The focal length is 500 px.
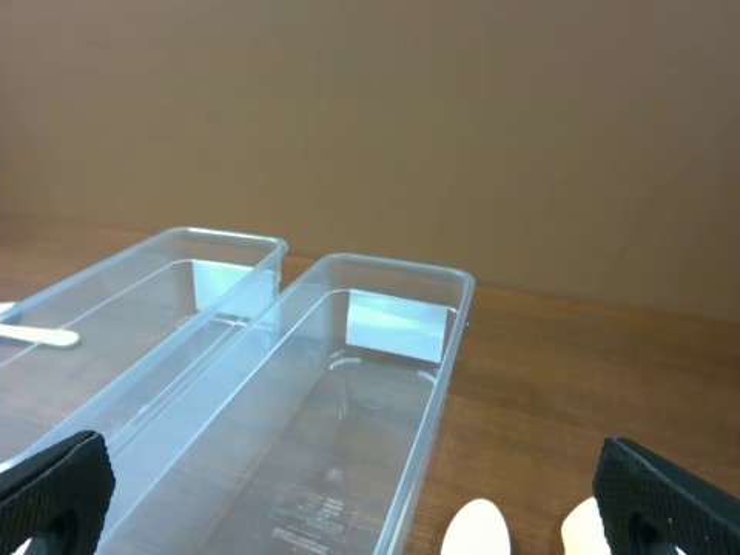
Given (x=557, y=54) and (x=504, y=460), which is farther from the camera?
(x=557, y=54)

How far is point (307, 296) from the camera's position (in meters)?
0.46

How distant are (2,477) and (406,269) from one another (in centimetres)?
36.8

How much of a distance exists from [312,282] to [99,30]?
50.2 cm

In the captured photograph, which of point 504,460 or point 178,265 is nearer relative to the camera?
point 504,460

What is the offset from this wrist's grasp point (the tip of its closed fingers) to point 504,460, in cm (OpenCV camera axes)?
(9.9, 9.6, 26.4)

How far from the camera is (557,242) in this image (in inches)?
23.03

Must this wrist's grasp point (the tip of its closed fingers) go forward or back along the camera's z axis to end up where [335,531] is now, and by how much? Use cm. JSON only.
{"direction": "forward", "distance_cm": 20.6}

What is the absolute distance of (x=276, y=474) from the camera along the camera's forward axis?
338mm

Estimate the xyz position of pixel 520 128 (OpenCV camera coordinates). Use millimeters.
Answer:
(163, -162, 548)

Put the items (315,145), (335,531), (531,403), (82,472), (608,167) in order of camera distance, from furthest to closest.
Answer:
(315,145)
(608,167)
(531,403)
(335,531)
(82,472)

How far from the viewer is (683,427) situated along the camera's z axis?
39.8 centimetres

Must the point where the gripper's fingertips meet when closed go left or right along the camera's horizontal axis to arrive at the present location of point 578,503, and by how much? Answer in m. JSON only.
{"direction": "right", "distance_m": 0.139}

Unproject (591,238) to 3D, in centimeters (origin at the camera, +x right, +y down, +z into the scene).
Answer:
(24.9, -4.4, 57.1)

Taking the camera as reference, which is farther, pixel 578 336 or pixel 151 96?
pixel 151 96

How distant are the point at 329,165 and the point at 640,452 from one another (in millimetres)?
584

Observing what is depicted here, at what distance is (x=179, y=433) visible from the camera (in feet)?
1.16

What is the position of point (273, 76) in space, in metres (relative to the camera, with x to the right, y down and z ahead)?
(-0.119, -0.248, 0.610)

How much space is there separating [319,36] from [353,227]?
23.2 centimetres

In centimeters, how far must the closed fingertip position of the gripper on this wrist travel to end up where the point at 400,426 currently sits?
30.4

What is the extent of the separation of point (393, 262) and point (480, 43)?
269 millimetres

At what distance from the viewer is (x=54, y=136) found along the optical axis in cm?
75.3

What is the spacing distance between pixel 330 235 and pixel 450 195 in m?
0.17

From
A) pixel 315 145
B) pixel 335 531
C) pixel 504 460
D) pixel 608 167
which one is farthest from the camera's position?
pixel 315 145

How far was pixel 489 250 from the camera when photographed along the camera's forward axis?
613 millimetres

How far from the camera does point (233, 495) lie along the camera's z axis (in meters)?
0.32

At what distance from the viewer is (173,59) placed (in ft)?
2.10
